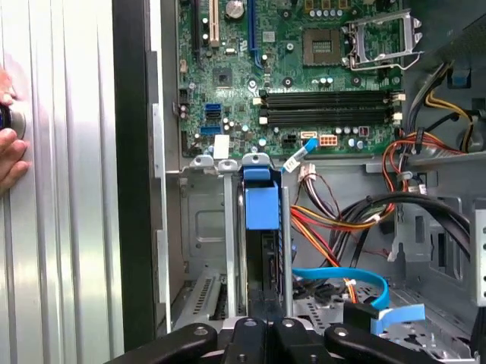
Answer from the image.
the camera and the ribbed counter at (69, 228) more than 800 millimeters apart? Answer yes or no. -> No
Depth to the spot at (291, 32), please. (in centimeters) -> 32.6
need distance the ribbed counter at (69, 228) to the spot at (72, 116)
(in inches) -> 5.2
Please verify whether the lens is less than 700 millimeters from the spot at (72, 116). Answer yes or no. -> Yes
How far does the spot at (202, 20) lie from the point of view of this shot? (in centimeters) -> 32.2
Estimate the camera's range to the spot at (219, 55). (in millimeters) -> 327
